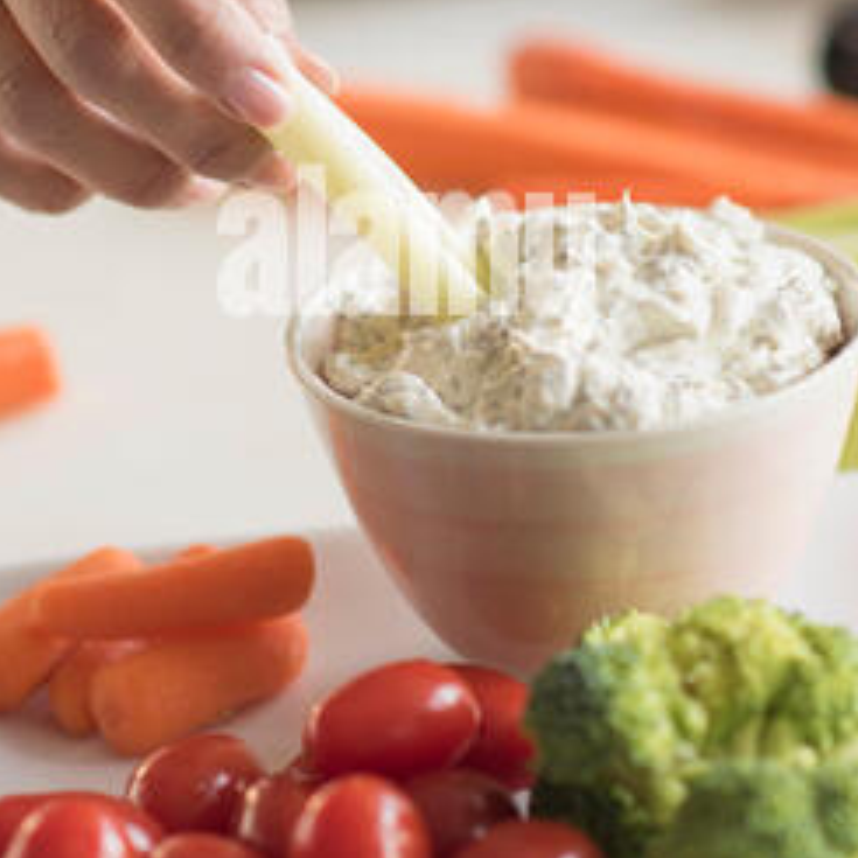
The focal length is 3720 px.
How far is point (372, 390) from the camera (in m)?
0.693
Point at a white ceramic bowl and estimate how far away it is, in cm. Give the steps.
Pixel: (590, 502)
Edge pixels: (365, 530), (835, 460)
Span in pixels = √((835 - 365)² + (530 - 460)²) = 475 px
True span ≈ 8.8 cm
Depth = focal length × true span / span in pixels = 3720 × 8.8 / 475 = 68.9 cm
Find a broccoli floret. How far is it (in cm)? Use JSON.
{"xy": [695, 712], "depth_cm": 62.8}
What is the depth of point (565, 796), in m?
0.627
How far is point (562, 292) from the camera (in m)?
0.692
